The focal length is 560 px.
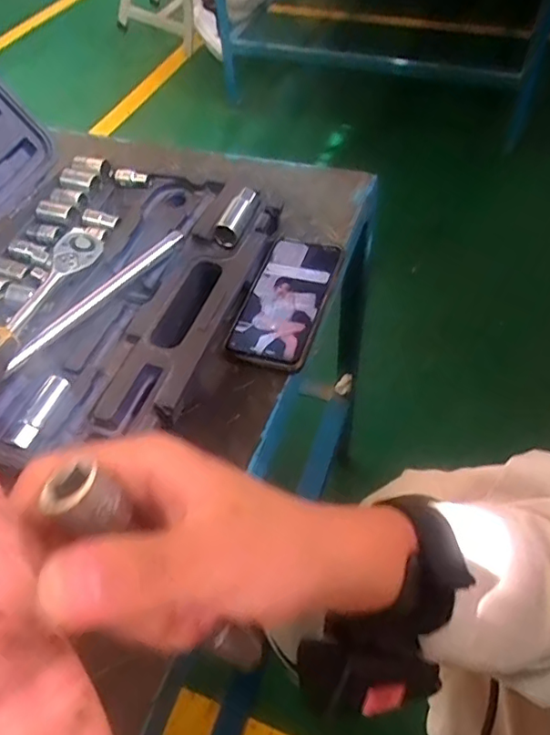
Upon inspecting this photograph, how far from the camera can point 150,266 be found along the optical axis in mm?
524

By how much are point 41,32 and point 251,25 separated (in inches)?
34.59

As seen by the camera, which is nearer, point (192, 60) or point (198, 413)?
point (198, 413)

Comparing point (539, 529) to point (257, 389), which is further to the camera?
point (257, 389)

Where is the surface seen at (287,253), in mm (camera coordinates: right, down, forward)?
(12, -115, 565)

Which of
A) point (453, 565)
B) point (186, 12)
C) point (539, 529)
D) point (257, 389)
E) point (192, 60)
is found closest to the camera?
point (453, 565)

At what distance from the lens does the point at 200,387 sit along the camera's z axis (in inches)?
19.01

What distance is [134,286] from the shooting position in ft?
1.730

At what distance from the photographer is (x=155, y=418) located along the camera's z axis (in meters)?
0.435

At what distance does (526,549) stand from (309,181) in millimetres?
472

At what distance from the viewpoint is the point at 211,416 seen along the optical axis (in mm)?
469

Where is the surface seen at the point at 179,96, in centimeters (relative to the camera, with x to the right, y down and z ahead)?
(-30.0, -85.4, 175.3)

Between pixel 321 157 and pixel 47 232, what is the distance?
1422 millimetres

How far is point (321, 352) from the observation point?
91.8cm

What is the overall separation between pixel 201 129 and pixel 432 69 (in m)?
0.752

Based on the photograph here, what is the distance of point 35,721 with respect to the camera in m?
0.160

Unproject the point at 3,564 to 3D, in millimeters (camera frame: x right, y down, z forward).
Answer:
(-86, 62, 176)

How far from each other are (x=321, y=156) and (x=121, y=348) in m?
1.523

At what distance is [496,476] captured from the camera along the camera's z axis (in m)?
0.316

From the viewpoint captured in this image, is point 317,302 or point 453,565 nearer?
point 453,565

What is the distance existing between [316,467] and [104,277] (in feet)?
1.992

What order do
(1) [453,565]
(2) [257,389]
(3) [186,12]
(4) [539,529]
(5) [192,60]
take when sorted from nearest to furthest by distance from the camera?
(1) [453,565], (4) [539,529], (2) [257,389], (3) [186,12], (5) [192,60]

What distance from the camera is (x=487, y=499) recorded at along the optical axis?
0.321m
